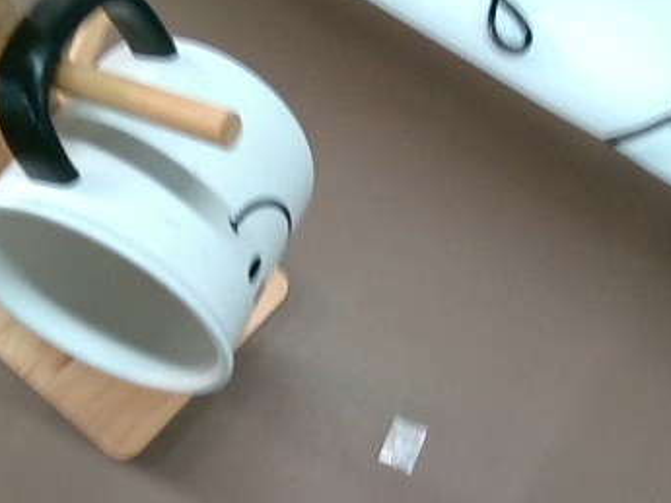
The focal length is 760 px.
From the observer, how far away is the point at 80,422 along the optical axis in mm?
465

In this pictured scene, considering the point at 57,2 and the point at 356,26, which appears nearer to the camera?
the point at 57,2

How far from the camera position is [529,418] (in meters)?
0.509

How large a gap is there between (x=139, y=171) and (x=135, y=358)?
0.289ft

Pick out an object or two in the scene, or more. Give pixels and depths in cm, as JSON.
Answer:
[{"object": "wooden stand", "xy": [107, 404], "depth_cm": 47.1}, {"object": "cup", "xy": [137, 241], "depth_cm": 20.7}, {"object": "small white scrap", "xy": [407, 445], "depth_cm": 49.3}]

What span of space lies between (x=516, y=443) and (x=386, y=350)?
0.110m

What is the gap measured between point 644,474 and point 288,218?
1.241 feet

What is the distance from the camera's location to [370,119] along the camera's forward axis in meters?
0.565

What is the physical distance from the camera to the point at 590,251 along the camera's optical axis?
0.553 meters

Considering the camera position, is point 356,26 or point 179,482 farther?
point 356,26

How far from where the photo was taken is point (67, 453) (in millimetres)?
468

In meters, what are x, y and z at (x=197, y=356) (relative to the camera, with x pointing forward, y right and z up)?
(0.256, -0.047, -0.036)

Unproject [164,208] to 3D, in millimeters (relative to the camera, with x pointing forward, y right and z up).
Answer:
(215, -47, 11)

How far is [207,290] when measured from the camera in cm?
21.7

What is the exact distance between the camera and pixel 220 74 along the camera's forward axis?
0.249m

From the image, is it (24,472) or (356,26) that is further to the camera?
(356,26)

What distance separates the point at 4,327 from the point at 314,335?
0.195 metres

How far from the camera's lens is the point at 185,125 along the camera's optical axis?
0.186m
